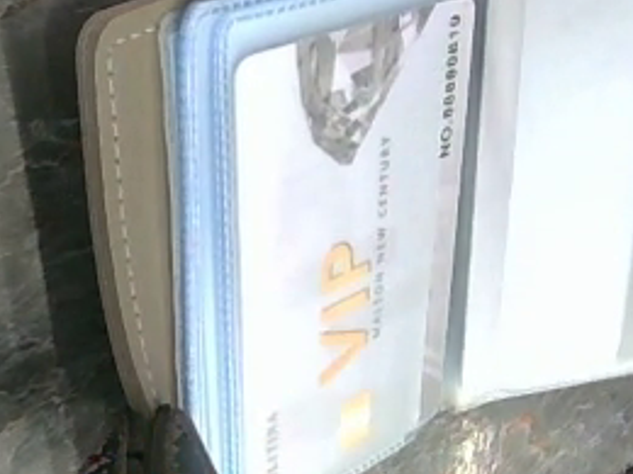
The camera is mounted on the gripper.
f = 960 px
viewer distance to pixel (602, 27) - 17.9 cm
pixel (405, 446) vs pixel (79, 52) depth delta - 9.5 cm
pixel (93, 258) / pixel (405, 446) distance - 10.5 cm
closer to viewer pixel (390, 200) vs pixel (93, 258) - pixel (93, 258)
